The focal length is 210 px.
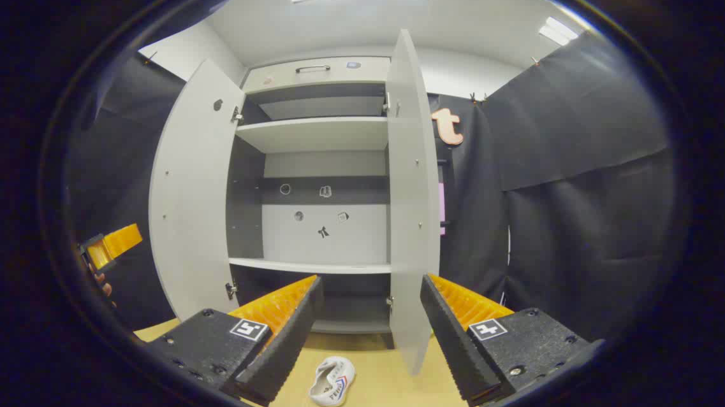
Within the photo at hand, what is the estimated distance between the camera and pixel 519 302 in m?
0.79

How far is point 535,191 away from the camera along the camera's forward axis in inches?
29.77

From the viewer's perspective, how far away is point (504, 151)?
964 millimetres

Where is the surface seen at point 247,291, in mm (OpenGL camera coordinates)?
(-390, -337, -549)

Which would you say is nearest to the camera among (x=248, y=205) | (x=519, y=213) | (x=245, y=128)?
(x=245, y=128)

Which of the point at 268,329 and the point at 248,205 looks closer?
the point at 268,329

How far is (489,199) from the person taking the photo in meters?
1.00

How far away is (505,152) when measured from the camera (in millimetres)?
960

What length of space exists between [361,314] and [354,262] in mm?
245

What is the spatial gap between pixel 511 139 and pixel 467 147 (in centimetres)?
29.1

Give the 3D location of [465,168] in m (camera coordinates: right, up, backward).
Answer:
(0.583, 0.223, -1.035)

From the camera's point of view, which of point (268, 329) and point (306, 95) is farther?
point (306, 95)

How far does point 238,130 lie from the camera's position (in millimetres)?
526

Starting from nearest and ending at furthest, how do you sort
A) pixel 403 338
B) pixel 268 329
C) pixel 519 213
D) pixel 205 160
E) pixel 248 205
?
1. pixel 268 329
2. pixel 403 338
3. pixel 205 160
4. pixel 248 205
5. pixel 519 213

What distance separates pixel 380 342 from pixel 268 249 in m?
0.58

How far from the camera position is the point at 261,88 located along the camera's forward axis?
538 mm

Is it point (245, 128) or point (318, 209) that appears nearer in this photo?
point (245, 128)

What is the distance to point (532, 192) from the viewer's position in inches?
30.73

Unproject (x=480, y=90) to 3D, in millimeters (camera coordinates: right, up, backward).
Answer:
(940, 1029, -1191)

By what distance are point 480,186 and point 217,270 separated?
1.25 metres

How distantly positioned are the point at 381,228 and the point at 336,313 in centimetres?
38.3

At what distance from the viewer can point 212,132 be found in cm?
41.0

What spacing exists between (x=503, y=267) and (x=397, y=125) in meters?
1.14
